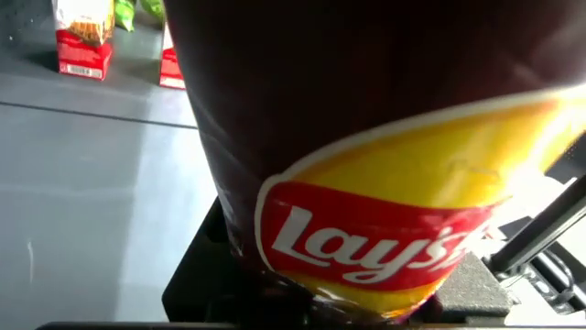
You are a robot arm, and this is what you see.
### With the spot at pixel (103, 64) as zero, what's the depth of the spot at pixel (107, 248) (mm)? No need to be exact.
approx. -158 mm

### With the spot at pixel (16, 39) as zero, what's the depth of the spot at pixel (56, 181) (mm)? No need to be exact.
approx. -131 mm

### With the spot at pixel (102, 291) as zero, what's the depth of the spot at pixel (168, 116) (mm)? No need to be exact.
approx. 175 mm

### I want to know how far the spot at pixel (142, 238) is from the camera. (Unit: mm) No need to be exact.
approx. 248 mm

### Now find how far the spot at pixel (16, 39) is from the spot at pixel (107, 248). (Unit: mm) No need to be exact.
approx. 362 mm

